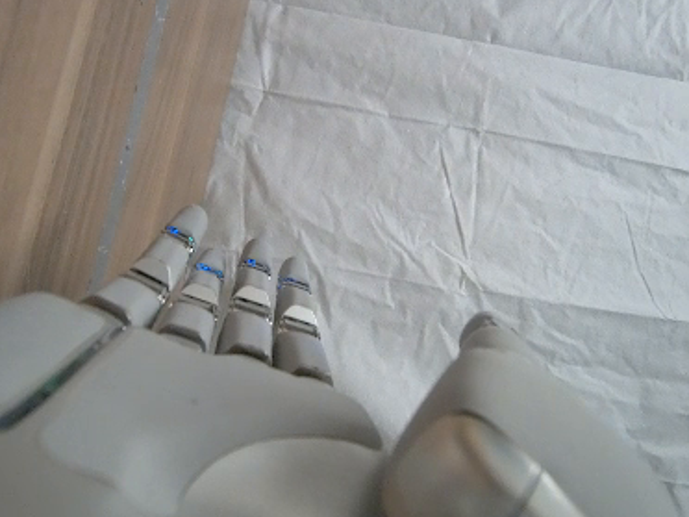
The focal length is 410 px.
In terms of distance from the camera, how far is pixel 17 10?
137mm

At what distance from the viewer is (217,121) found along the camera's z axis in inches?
19.31

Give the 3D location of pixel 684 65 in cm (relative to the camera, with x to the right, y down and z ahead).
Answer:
(47.8, -25.3, 62.4)

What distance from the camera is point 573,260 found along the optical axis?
0.588 m

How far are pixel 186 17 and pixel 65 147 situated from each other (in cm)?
17.5

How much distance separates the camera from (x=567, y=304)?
58.3 cm

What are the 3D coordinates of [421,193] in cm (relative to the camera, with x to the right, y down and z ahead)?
(10.0, -8.0, 55.6)

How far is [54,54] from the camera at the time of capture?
0.163 metres

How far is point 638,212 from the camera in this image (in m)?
0.608

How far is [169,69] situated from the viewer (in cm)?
30.0

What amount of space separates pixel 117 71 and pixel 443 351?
46.4 centimetres

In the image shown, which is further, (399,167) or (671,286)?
(671,286)

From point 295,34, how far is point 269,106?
9.8cm

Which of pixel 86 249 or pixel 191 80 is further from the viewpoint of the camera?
pixel 191 80

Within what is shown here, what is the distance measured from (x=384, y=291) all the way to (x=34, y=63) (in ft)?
1.419

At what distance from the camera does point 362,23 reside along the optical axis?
1.824 ft

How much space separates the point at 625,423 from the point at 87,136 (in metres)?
0.712

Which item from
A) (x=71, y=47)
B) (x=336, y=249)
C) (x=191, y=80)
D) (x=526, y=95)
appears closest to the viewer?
(x=71, y=47)

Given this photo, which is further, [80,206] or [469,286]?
[469,286]

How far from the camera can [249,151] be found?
52.5 cm

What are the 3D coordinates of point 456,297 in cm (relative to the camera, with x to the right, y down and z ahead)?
(14.4, 4.7, 55.2)

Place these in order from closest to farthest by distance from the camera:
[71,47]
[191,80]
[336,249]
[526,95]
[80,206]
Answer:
[71,47], [80,206], [191,80], [336,249], [526,95]

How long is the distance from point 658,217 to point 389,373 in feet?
1.415
